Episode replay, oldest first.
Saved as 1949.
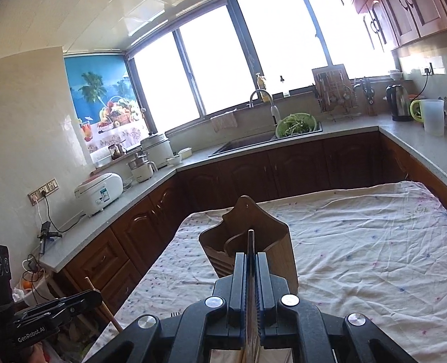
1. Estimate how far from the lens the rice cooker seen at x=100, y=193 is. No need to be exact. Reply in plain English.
From the viewpoint of this photo, the rice cooker seen at x=100, y=193 is 126 centimeters away.
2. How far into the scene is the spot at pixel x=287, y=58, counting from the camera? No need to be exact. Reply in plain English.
From the lens, the spot at pixel x=287, y=58 is about 167 centimeters away.
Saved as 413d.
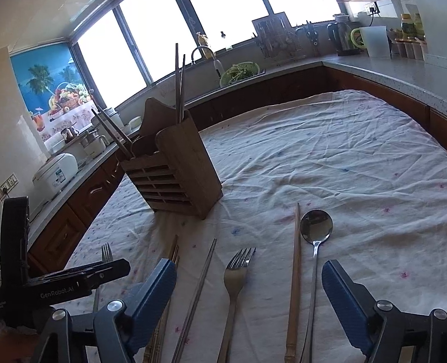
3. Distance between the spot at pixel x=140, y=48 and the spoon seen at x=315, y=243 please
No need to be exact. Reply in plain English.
A straight line from the spot at pixel x=140, y=48 to the spoon seen at x=315, y=243 would be 237 centimeters long.
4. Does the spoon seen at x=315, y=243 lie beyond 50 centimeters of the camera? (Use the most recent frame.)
No
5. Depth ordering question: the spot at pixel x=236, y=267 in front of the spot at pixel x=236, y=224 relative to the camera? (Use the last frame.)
Yes
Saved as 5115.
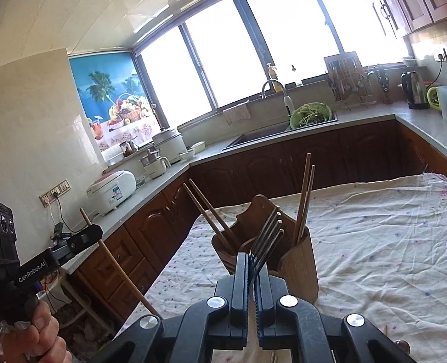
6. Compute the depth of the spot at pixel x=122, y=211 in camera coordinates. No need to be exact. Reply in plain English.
The spot at pixel x=122, y=211 appears at a camera distance of 120 centimeters.
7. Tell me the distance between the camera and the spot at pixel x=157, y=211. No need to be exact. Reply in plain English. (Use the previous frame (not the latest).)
The spot at pixel x=157, y=211 appears at a camera distance of 40 centimeters.
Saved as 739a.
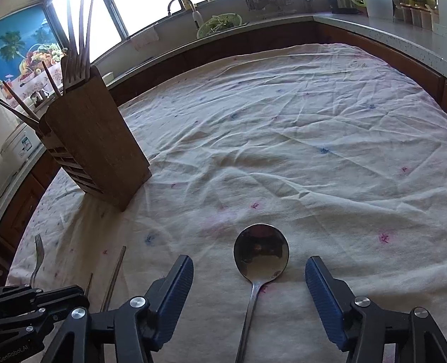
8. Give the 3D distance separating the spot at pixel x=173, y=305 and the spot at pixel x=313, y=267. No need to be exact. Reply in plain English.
The estimated distance from the spot at pixel x=313, y=267 to the spot at pixel x=173, y=305 is 7 centimeters.
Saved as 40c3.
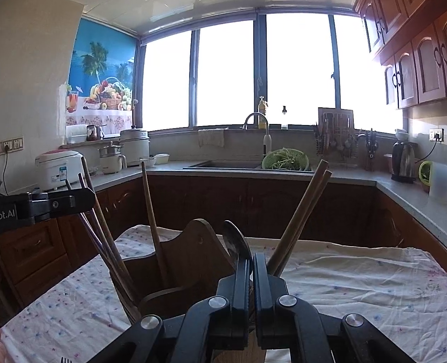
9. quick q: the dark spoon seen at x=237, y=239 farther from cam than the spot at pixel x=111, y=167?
No
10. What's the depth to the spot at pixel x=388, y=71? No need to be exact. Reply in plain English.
Looking through the camera, the spot at pixel x=388, y=71 is about 115 centimeters away.
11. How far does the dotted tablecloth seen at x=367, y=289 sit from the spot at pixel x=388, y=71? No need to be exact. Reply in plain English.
The distance from the spot at pixel x=388, y=71 to the dotted tablecloth seen at x=367, y=289 is 168 centimeters.
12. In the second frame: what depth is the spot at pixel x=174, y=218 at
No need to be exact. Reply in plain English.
The spot at pixel x=174, y=218 lies at roughly 35 centimeters from the camera.
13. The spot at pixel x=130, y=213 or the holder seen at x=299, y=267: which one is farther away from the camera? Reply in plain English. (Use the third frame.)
Comparing how far the spot at pixel x=130, y=213 and the holder seen at x=299, y=267 are from the camera, the farther is the spot at pixel x=130, y=213.
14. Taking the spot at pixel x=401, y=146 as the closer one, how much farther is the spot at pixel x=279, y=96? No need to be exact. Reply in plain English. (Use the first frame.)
Taking the spot at pixel x=401, y=146 as the reference, the spot at pixel x=279, y=96 is farther away by 107 centimeters.
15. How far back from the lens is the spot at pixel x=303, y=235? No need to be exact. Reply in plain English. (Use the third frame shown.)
The camera sees the spot at pixel x=303, y=235 at a depth of 27 centimeters.
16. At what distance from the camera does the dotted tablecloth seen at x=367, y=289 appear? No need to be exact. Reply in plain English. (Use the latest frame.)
Along the camera's viewing axis, the dotted tablecloth seen at x=367, y=289 is 28 centimeters out.
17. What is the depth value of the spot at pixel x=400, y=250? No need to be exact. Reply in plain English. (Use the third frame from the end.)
From where the picture was taken, the spot at pixel x=400, y=250 is about 29 centimeters away.
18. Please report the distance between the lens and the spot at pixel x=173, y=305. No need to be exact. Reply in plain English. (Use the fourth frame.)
From the look of it, the spot at pixel x=173, y=305 is 8 centimeters from the camera.
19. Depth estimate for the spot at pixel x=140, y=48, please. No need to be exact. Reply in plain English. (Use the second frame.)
The depth of the spot at pixel x=140, y=48 is 182 centimeters.
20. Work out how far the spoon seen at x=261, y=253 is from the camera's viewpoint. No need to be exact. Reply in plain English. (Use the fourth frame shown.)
From the look of it, the spoon seen at x=261, y=253 is 12 centimeters from the camera.
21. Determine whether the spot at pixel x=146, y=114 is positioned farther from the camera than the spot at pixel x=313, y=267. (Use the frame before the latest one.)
Yes
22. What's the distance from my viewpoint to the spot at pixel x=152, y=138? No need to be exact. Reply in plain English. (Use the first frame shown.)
The spot at pixel x=152, y=138 is at a depth of 188 centimeters.
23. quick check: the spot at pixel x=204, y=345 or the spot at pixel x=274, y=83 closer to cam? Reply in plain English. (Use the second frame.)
Between the spot at pixel x=204, y=345 and the spot at pixel x=274, y=83, the one more in the foreground is the spot at pixel x=204, y=345.
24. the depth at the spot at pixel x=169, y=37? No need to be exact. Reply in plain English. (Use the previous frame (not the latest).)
The distance from the camera to the spot at pixel x=169, y=37 is 142 centimeters.
